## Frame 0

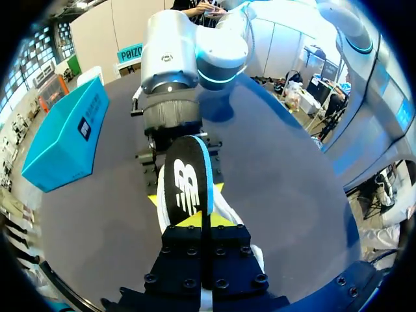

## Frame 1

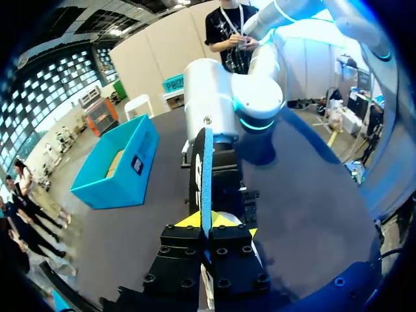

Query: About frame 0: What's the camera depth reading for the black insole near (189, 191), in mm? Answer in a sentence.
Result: I'd estimate 120 mm.
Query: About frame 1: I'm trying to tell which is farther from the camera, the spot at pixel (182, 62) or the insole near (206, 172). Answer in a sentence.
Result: My answer is the spot at pixel (182, 62).
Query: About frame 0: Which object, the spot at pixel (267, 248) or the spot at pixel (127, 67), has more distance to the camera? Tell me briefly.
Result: The spot at pixel (127, 67), I'd say.
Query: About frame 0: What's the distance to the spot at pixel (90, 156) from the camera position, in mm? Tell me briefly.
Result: Somewhere near 276 mm.
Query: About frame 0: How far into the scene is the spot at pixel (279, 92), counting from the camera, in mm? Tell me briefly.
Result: Somewhere near 1942 mm.
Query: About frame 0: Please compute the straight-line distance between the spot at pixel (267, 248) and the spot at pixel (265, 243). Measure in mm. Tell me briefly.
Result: 10 mm or so.
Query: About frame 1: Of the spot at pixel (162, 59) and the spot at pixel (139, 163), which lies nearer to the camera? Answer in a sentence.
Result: Pretty sure it's the spot at pixel (139, 163).
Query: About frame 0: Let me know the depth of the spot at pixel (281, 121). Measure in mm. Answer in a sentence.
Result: I'd estimate 373 mm.
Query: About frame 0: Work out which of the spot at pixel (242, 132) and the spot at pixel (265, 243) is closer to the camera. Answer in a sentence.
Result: The closer one is the spot at pixel (265, 243).
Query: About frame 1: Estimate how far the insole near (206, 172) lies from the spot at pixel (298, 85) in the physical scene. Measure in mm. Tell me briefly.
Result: Estimated: 2535 mm.
